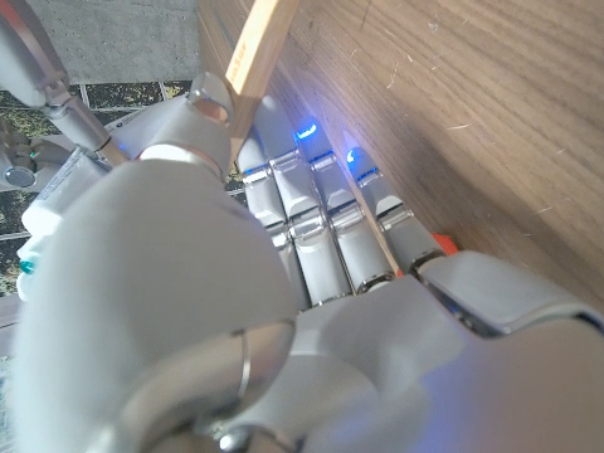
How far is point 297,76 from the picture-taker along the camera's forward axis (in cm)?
36.4

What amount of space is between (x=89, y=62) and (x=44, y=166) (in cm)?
83.4

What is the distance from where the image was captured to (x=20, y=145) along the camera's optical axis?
0.210m

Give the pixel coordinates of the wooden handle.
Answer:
[258, 44]

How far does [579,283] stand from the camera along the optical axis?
13.1 centimetres

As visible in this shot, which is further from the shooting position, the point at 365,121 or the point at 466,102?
the point at 365,121

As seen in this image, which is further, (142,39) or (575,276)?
(142,39)

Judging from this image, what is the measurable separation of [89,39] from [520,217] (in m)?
1.046

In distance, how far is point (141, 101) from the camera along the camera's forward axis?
0.865 metres

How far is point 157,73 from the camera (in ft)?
3.005

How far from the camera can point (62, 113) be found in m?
0.179

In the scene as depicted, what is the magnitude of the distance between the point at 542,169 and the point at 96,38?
1041 millimetres

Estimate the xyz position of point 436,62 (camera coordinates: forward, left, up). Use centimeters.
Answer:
(18.4, -9.0, 10.1)

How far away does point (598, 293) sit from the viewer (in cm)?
12.5

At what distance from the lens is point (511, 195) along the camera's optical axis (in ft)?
0.505

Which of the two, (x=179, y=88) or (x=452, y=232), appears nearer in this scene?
(x=452, y=232)

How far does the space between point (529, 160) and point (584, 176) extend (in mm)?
25

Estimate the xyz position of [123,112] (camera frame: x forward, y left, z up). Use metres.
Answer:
(0.820, 0.481, 0.284)
